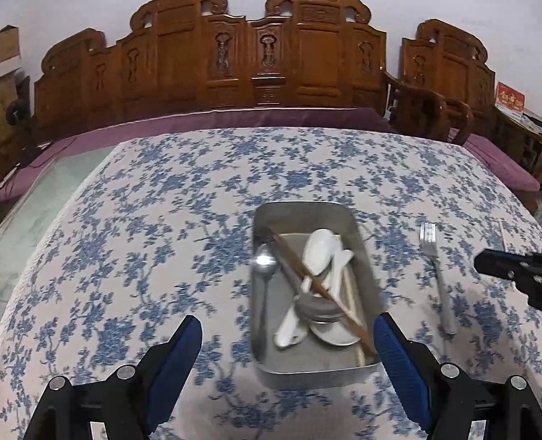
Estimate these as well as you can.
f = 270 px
measured depth of pixel (x=179, y=354) ... 9.1 cm
measured depth of pixel (x=277, y=160) ... 53.3 cm
measured depth of pixel (x=416, y=73) ... 113.1 cm
measured depth of pixel (x=264, y=274) ... 30.8 cm
